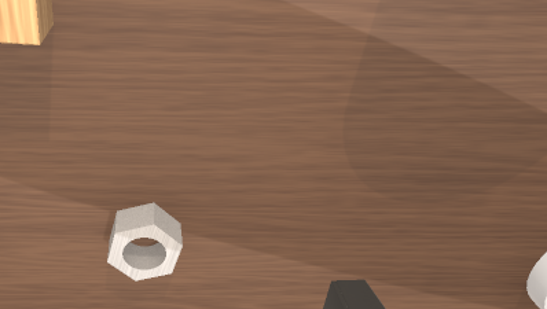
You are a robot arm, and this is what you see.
Does the gap between the lens and the surface at column 371, row 153 exceed 20 inches?
Answer:
No.
Work out how far the surface at column 160, row 147 is from the nut seen at column 146, row 256. In inches, please.
Answer:
2.8
How far away from the viewer does the surface at column 426, row 191 sit? In inches, please.
Answer:
11.1
